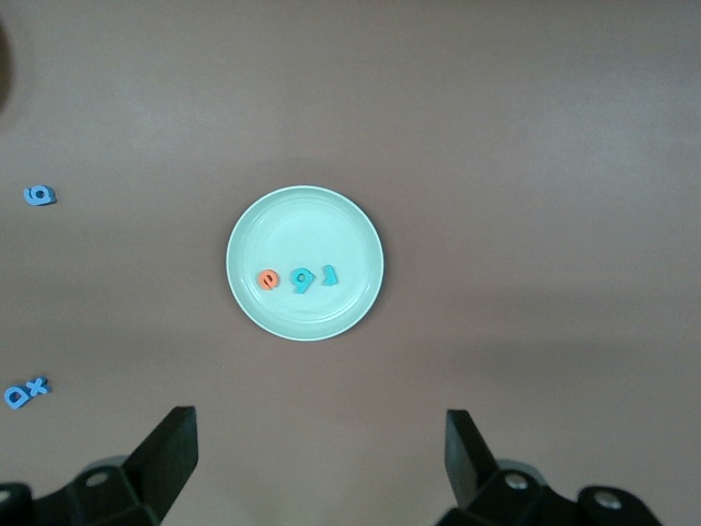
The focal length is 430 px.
Left or right: which way must the jaws travel to line up with the blue plate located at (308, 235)?
Answer: left
In the gripper's own coordinates, how far up or down is the blue plate from its approach axis? A rough figure will do.
Answer: up: 5 cm
How far does the TCP still need to travel forward to reach the level of the blue plate? A rough figure will do.
Answer: about 40 cm
